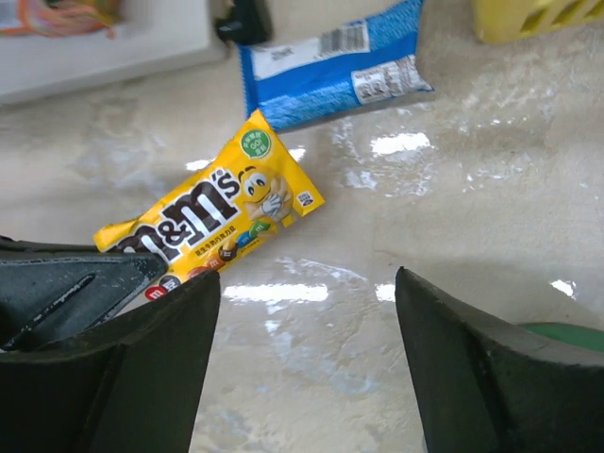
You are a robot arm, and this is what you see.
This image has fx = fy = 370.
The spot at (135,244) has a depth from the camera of 7.9 inches.
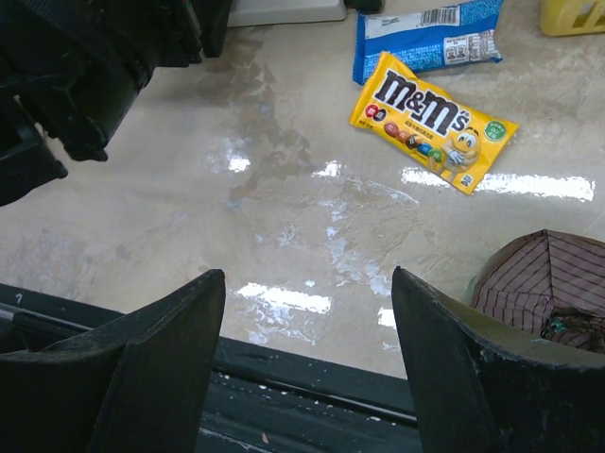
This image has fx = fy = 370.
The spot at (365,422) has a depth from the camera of 13.1 inches.
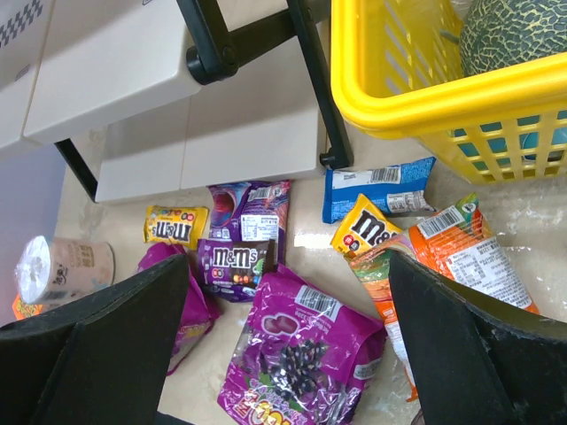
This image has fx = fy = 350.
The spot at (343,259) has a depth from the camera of 15.4 inches.
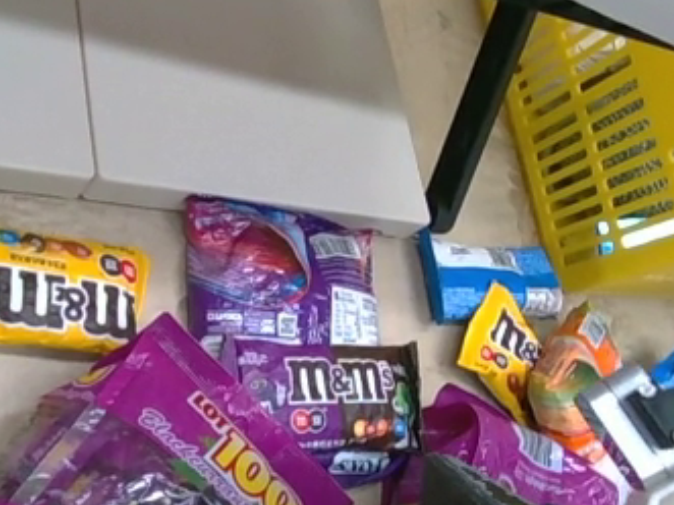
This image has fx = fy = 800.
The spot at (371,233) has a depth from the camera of 19.5 inches.
